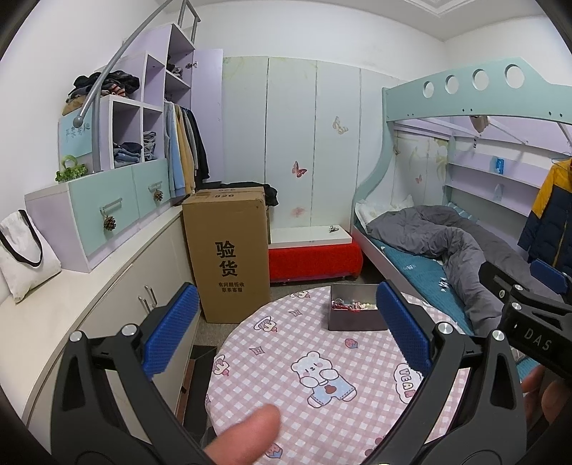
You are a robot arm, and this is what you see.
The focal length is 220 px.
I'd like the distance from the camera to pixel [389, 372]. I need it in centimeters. 31.4 cm
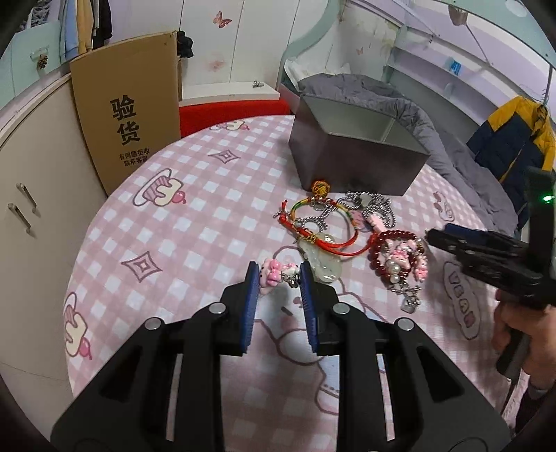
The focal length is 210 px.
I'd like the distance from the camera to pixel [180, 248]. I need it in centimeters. 14.8 cm
